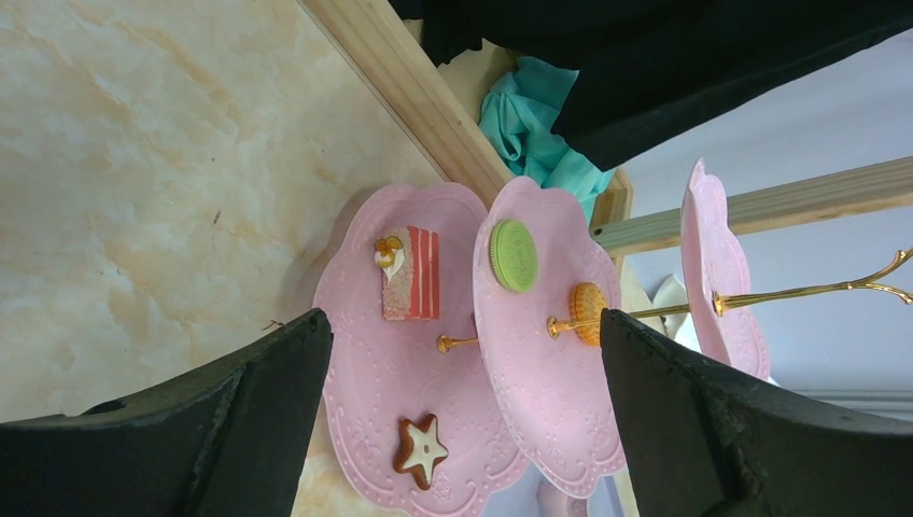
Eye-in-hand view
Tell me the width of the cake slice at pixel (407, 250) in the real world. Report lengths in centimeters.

4.0 cm

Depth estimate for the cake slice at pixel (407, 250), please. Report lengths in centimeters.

32.3 cm

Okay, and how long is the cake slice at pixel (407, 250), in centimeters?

6.5 cm

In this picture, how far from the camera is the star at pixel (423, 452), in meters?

0.322 m

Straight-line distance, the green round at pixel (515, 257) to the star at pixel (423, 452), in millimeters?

153 mm

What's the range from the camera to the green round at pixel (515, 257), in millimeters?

282 mm

